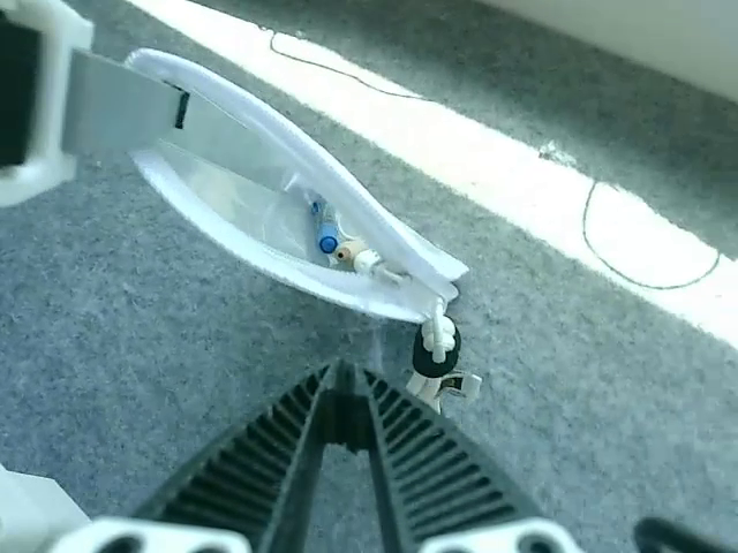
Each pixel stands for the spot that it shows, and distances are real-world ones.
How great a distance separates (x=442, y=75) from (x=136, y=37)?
0.918 feet

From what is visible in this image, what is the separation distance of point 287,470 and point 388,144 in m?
0.347

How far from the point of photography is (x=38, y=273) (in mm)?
362

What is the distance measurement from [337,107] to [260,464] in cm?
37.8

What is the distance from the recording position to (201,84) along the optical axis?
0.515 ft

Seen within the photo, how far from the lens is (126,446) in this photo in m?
0.307

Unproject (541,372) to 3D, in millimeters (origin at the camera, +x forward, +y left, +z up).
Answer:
(322, -98, -59)

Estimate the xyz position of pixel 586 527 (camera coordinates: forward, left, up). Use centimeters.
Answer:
(28.2, -11.0, -13.5)

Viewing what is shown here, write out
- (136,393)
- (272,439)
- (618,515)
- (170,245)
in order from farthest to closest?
1. (170,245)
2. (136,393)
3. (618,515)
4. (272,439)

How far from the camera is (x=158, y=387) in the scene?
0.323 meters

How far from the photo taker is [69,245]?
37.2 centimetres

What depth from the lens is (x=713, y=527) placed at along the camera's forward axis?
0.280 m

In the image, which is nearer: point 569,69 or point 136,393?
point 136,393

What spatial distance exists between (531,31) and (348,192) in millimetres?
389

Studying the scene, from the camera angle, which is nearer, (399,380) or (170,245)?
(399,380)

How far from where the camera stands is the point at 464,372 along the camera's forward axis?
1.059ft

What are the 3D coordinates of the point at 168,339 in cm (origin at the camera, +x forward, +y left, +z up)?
(33.8, 13.9, -4.0)

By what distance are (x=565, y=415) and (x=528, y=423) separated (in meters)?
0.023

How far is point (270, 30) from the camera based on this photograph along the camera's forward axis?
47.4 centimetres

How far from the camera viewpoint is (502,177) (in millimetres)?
391

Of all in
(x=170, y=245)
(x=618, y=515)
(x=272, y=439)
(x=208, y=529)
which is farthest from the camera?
(x=170, y=245)

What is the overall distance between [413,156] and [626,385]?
0.220 meters

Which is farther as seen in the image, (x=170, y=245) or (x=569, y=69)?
(x=569, y=69)
